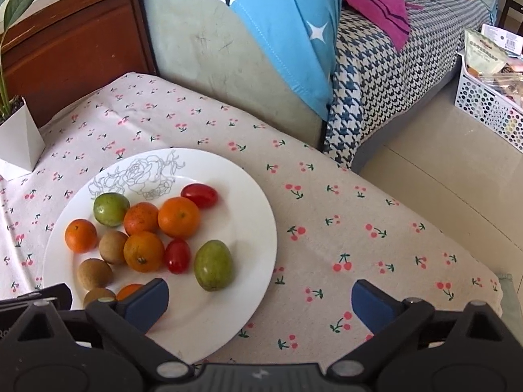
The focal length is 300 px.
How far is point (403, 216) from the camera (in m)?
0.238
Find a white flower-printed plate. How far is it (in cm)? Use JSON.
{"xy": [200, 321], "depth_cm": 18.7}
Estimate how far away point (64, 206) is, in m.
0.265
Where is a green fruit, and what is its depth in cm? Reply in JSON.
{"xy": [213, 260], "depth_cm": 19.1}
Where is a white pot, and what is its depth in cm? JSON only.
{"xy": [13, 149], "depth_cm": 27.1}
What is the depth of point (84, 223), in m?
0.216
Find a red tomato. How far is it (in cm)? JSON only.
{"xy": [204, 197], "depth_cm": 23.5}
